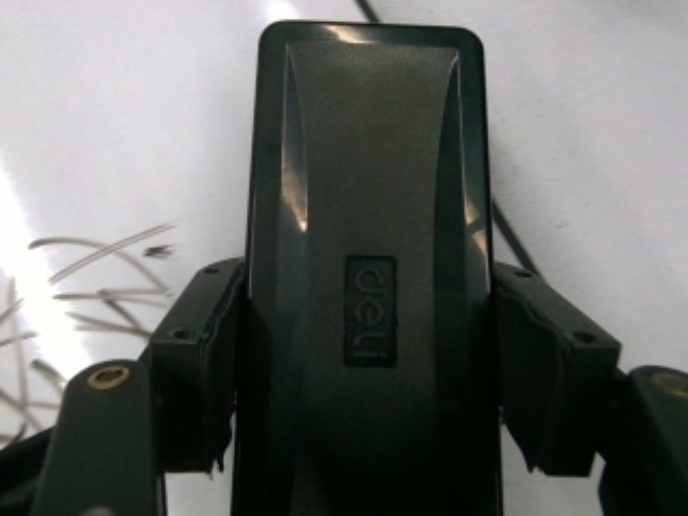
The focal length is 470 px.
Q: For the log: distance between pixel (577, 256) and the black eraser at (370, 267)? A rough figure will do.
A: 82 millimeters
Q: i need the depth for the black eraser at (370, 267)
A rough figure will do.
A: 79 millimeters
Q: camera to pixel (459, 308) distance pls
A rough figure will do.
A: 79 millimeters
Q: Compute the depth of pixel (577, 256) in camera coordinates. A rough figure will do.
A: 135 millimeters
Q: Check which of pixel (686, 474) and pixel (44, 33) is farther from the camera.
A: Pixel (44, 33)
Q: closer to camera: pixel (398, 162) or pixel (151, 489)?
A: Pixel (151, 489)
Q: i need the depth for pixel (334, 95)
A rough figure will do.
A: 85 millimeters
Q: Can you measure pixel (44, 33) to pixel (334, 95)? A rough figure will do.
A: 94 millimeters
